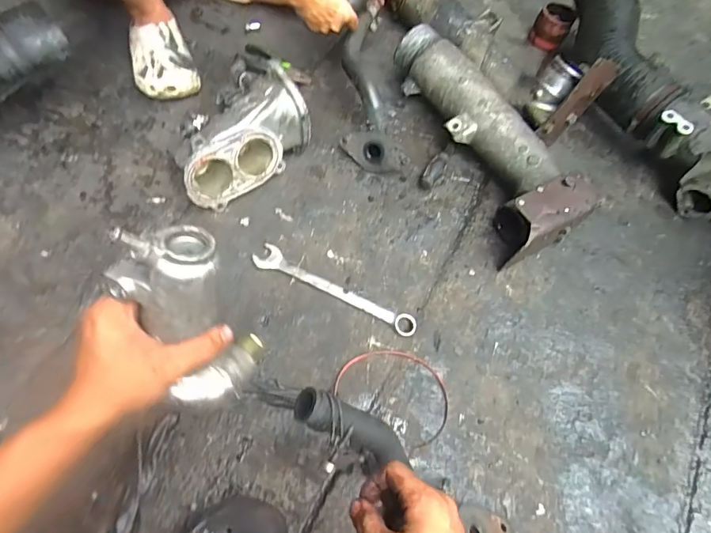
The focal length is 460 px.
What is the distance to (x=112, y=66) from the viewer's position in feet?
2.812

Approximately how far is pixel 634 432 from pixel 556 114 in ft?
1.631

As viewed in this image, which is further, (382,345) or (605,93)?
(605,93)

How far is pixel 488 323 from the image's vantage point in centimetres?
68.4

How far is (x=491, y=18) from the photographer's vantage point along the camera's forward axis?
83.6 centimetres

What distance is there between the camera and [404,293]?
0.698 m

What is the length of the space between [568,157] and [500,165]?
0.191 m

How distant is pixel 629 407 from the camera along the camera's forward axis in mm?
639

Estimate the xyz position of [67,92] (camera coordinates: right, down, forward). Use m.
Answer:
(-0.523, -0.317, 0.827)

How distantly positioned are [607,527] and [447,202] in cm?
50.8

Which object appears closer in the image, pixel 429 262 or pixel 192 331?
pixel 192 331

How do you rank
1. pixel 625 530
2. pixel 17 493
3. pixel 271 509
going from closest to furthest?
1. pixel 17 493
2. pixel 271 509
3. pixel 625 530

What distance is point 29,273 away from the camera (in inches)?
26.71

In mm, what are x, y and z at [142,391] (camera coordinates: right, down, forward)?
(-156, 91, 334)

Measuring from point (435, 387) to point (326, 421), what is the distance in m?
0.242

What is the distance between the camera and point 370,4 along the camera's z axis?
81.8 cm

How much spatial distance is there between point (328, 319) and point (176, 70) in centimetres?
53.3

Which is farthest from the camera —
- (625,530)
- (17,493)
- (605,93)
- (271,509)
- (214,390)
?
(605,93)

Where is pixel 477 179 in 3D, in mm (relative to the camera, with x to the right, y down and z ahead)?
(216, -153, 805)

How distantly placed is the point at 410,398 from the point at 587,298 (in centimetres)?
32.3

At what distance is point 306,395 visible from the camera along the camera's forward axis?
0.455 meters

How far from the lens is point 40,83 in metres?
0.831

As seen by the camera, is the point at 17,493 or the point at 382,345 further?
the point at 382,345
